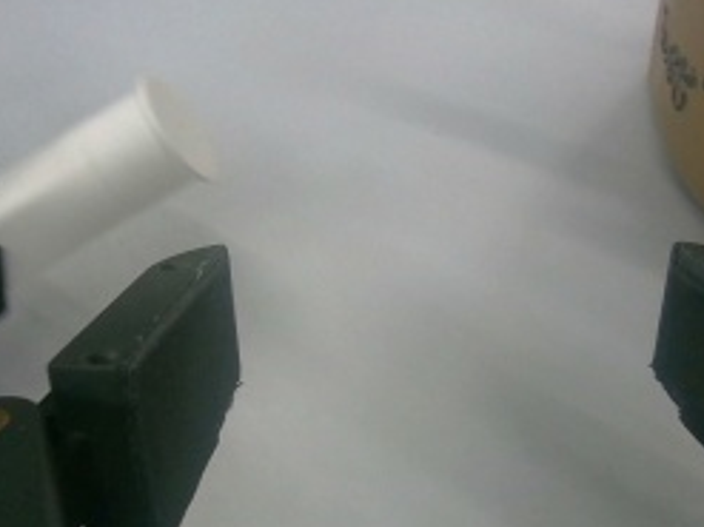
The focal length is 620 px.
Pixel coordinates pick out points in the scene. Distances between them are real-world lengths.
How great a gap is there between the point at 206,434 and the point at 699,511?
0.099 meters

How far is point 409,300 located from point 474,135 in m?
0.059

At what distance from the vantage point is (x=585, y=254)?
0.513 ft

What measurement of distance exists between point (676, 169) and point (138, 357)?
14.4cm

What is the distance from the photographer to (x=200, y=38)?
255mm

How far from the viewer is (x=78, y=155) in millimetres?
141

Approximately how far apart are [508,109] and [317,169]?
0.204ft

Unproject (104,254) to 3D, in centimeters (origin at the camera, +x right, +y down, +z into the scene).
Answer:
(-7.8, -0.3, 20.5)

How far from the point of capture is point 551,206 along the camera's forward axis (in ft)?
0.548

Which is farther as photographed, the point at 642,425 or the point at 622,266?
the point at 622,266

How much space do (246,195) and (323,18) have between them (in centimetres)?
8.5

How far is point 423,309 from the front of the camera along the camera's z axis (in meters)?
0.161

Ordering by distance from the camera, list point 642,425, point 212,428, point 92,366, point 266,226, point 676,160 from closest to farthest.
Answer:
point 92,366
point 212,428
point 642,425
point 676,160
point 266,226

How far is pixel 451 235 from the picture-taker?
17.1 cm

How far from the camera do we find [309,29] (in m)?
0.239

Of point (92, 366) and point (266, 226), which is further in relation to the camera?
point (266, 226)

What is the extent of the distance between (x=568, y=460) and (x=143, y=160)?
11.3 cm

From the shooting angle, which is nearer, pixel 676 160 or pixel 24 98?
pixel 676 160

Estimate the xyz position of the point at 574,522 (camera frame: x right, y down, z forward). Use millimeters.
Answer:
(47, 54, 124)

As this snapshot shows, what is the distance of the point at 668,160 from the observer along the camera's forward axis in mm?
164

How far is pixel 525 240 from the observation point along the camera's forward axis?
16.4cm

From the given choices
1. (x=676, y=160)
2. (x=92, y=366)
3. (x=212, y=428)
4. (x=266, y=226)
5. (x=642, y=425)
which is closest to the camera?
(x=92, y=366)

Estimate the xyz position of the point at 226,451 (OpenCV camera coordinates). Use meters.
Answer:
(-0.031, 0.047, 0.156)
